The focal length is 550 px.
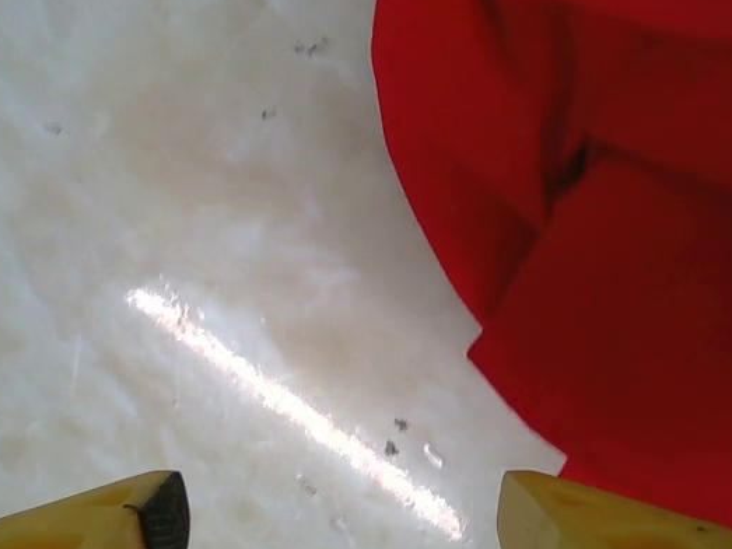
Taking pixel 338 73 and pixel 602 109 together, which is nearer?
pixel 602 109

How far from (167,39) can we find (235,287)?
7.4 cm

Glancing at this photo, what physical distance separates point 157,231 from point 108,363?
0.05 meters

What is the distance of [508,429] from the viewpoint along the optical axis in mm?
158

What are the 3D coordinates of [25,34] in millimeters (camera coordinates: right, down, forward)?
(-103, -73, 162)

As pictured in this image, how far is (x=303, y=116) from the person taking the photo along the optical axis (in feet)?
0.50

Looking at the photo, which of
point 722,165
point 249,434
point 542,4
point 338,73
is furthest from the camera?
point 249,434

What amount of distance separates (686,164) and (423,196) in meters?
0.06

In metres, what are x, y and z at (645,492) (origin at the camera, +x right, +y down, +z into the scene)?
(0.067, 0.052, 0.132)

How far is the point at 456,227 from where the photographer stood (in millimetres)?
143

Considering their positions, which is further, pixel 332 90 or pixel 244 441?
pixel 244 441

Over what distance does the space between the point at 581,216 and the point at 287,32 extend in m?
0.09

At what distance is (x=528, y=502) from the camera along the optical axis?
81mm

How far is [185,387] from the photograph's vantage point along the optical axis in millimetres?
172

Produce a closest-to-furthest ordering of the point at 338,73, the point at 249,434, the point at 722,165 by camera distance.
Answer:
the point at 722,165 → the point at 338,73 → the point at 249,434

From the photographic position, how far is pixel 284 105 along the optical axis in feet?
0.50

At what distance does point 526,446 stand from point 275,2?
14.2 cm

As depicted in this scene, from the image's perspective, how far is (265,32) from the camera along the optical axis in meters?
0.15

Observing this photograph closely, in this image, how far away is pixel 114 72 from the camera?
0.16 metres

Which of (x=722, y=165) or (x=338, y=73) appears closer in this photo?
(x=722, y=165)

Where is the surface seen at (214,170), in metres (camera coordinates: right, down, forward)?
(-0.044, -0.030, 0.160)

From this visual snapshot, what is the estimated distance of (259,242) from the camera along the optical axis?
16.1 centimetres

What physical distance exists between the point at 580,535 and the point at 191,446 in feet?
0.45
